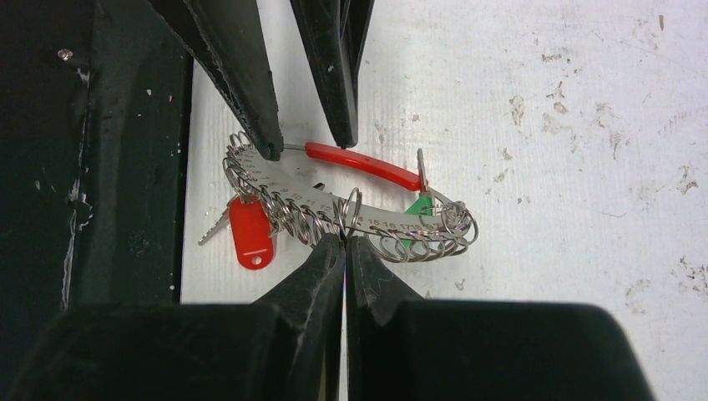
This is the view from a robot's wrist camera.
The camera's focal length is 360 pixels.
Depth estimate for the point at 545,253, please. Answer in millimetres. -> Somewhere near 244 millimetres.
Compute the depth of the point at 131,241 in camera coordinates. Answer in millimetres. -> It's 226 millimetres away.
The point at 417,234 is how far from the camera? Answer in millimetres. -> Roughly 174 millimetres.
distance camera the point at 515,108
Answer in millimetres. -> Depth: 256 millimetres.
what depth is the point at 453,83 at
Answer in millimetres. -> Maybe 256 millimetres.
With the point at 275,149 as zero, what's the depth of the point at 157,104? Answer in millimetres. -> It's 101 millimetres deeper.
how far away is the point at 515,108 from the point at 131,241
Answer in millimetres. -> The distance is about 273 millimetres.
